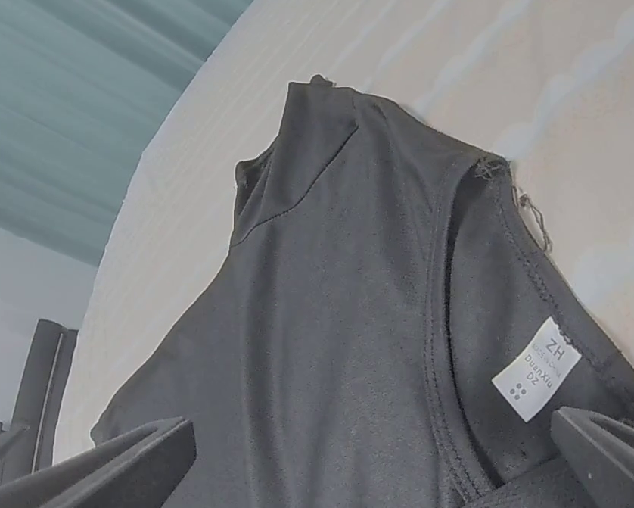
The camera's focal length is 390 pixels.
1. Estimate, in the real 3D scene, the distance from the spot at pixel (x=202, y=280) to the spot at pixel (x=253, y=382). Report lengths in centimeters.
About 17.7 centimeters apart.
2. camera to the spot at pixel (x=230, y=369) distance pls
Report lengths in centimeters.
It's about 27.5 centimeters away.
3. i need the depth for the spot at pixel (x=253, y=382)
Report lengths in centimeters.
About 24.2 centimeters from the camera.
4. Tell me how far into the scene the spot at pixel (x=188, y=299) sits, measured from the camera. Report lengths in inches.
15.9 inches from the camera.
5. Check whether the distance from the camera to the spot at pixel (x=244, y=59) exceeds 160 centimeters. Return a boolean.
False
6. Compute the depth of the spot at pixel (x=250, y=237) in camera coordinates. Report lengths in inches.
I'd say 12.3 inches.
